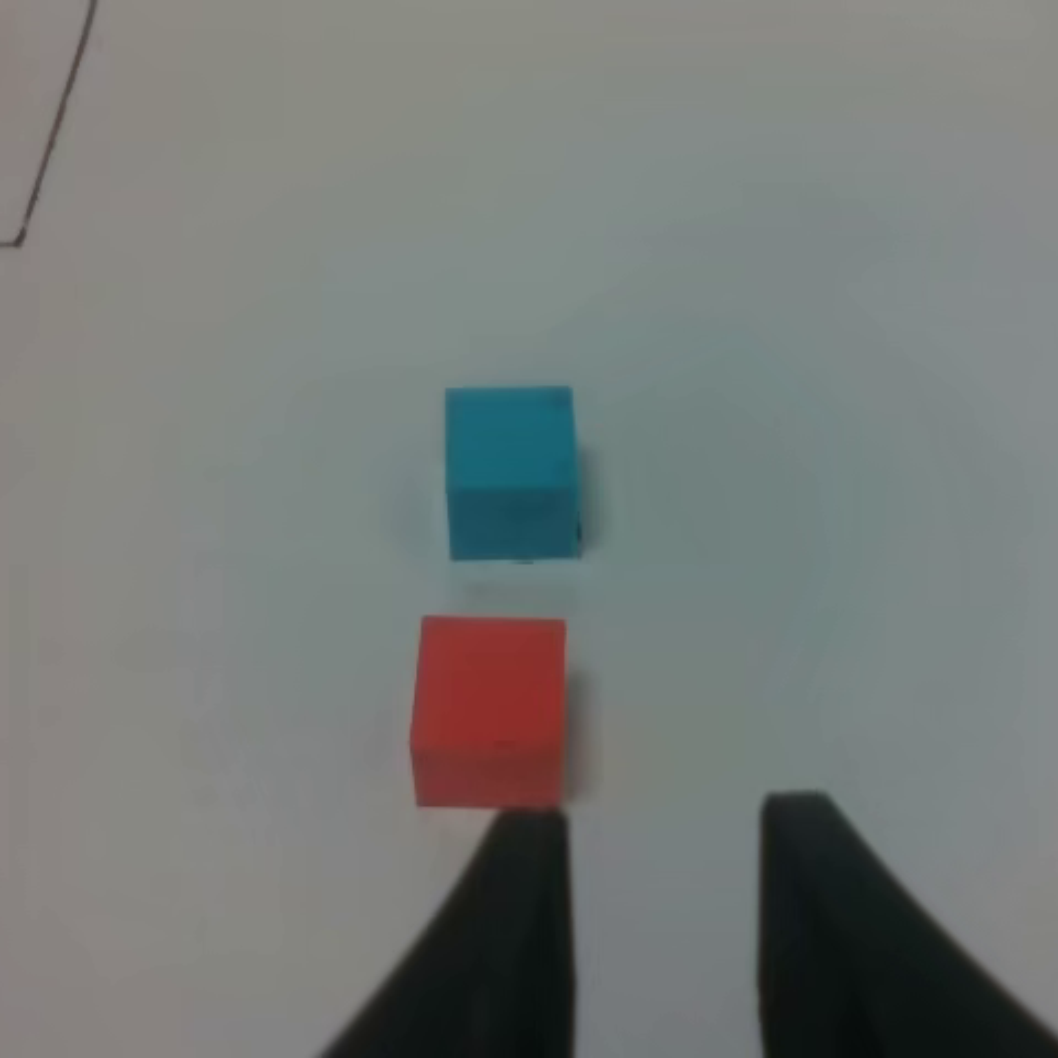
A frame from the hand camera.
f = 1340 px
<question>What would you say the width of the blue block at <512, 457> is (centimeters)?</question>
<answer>Around 3.9 centimeters across.</answer>
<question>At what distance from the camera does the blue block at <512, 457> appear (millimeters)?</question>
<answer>Roughly 408 millimeters from the viewpoint.</answer>
